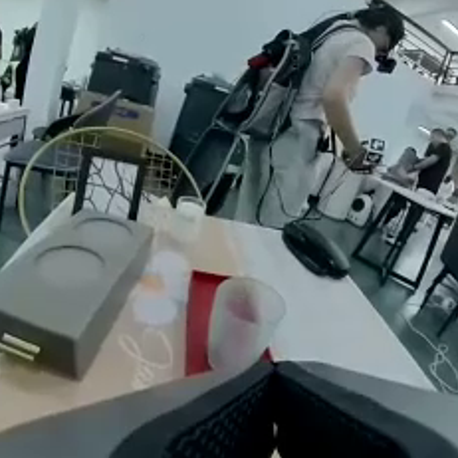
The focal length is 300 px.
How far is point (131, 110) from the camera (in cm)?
208.9
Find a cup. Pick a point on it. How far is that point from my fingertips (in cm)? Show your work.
Where the fingertips would meet: at (291, 355), depth ≈ 11.0 cm
Cup: at (248, 310), depth ≈ 33.3 cm
Ahead = object depth - fingertip depth = 33.3 - 11.0 = 22.3 cm
Right of the fingertips ≈ -3.3 cm
Down from the fingertips ≈ 5.2 cm
Total distance = sqrt(ahead^2 + right^2 + down^2) = sqrt(22.3^2 + (-3.3)^2 + 5.2^2) = 23.1 cm
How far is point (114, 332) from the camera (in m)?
0.317
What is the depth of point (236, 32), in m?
2.751
